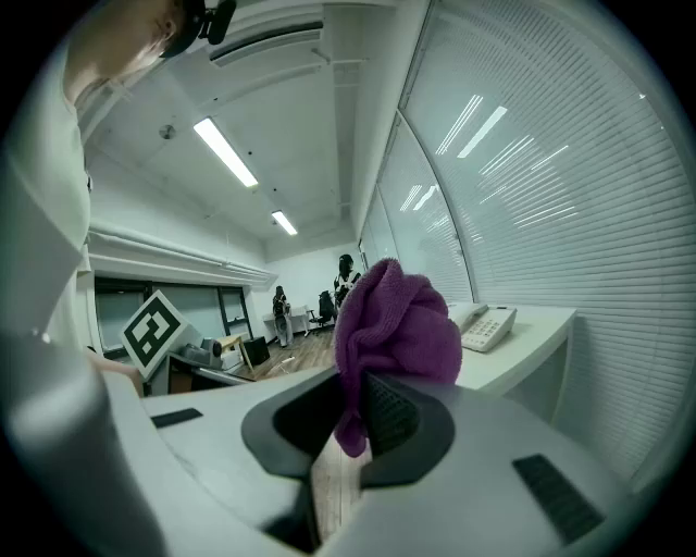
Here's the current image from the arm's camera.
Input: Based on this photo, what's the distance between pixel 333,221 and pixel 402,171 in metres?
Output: 3.94 metres
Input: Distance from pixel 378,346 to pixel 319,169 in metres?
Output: 3.66 metres
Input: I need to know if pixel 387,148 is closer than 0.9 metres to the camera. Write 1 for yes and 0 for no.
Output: 0
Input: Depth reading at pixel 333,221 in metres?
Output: 5.04 metres
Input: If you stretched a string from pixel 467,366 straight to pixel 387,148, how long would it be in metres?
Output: 1.97 metres
